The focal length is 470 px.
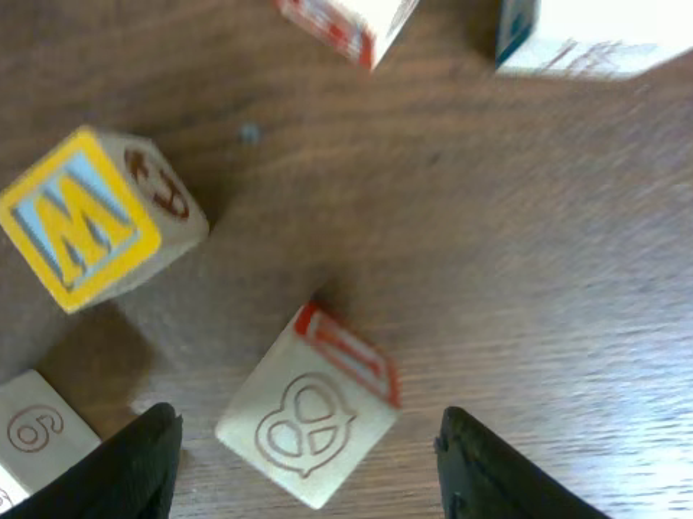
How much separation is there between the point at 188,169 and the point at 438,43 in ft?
0.238

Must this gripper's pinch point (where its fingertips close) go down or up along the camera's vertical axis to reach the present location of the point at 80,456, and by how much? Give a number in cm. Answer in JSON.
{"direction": "down", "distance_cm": 2.2}

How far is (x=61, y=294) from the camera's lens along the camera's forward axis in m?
0.100

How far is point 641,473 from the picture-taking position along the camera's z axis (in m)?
0.131

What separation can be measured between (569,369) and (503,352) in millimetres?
18

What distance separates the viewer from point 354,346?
12.1 cm

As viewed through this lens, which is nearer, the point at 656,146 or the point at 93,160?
the point at 93,160

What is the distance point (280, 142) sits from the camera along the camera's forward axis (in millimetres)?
123

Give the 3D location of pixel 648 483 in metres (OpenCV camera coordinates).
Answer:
(0.080, 0.060, 0.131)

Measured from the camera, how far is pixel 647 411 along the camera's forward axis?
0.129 m

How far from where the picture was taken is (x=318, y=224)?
0.413 ft

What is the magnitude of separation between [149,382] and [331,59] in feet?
0.343

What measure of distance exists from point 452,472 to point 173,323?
0.084 m

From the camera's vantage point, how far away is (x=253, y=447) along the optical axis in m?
0.102

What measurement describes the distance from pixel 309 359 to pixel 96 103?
0.093 m

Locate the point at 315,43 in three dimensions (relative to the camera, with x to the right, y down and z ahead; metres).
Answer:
(-0.008, -0.056, 0.120)

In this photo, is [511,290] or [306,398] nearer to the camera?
[306,398]

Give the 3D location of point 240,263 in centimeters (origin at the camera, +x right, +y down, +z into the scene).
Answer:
(-3.0, 0.1, 12.8)

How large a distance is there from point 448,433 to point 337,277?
5.1 cm

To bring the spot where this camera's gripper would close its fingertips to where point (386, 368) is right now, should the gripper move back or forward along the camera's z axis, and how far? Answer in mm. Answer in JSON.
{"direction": "forward", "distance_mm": 27}

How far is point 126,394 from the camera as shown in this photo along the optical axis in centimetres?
13.5

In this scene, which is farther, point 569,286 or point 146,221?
point 569,286

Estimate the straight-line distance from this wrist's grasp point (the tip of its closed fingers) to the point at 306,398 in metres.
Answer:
0.008

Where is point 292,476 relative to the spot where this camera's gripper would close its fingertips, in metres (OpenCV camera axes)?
(-0.004, 0.013, 0.008)

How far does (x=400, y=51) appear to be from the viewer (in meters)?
0.119
